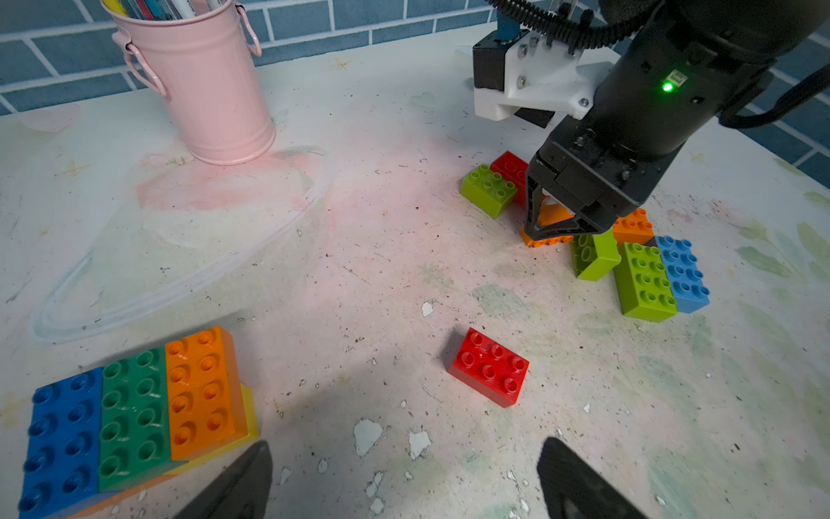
Q: With y measured upward from the image's bottom edge, is the y of the lime eight-stud brick seen at (x=645, y=280) less than the y of the single red studded brick seen at (x=489, y=366)? Answer in JSON.
A: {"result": "no"}
Q: After swapping the positions of the single red studded brick seen at (x=489, y=366) and the lime eight-stud brick seen at (x=645, y=280) in an editor, which side of the single red studded brick seen at (x=489, y=366) is the lime eight-stud brick seen at (x=645, y=280) on, left or right? Answer in JSON.
A: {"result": "left"}
Q: If a sheet were pulled sideways across the picture so it covered the lime eight-stud brick seen at (x=645, y=280) before the single red studded brick seen at (x=489, y=366), which side would it come from, left or right? Answer in JSON.
A: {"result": "right"}
